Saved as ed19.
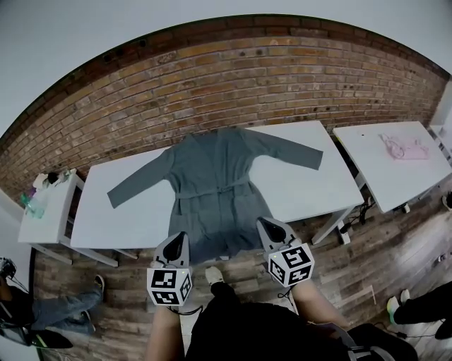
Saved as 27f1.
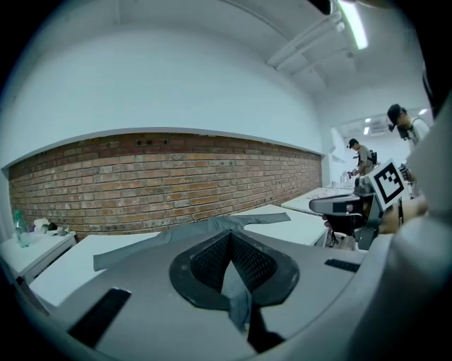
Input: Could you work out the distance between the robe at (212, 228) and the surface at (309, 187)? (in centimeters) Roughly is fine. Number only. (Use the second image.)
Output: 193
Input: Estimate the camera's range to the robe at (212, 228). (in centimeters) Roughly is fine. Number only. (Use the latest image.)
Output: 62
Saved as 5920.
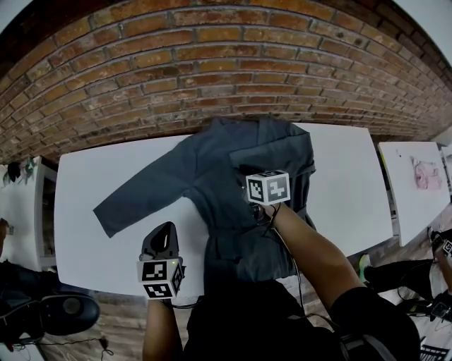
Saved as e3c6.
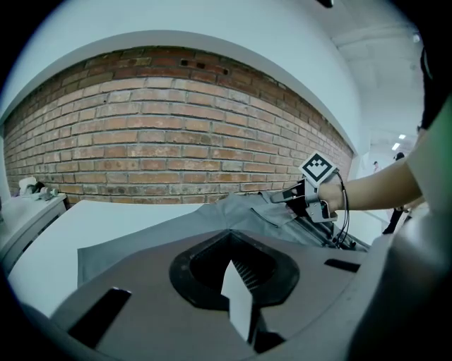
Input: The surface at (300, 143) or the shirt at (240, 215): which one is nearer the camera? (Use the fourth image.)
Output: shirt at (240, 215)
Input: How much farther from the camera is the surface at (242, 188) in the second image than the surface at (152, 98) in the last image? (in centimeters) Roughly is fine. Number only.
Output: 68
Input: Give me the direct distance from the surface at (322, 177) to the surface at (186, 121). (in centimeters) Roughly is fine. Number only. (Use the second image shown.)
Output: 299
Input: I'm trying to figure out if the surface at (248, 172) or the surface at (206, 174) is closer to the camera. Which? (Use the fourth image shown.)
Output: surface at (206, 174)
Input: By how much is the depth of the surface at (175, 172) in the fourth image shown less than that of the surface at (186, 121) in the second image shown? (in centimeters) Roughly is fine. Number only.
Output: 19
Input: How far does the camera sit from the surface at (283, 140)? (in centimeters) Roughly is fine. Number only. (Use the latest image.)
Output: 61
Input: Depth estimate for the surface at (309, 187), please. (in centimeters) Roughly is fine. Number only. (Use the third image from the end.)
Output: 170
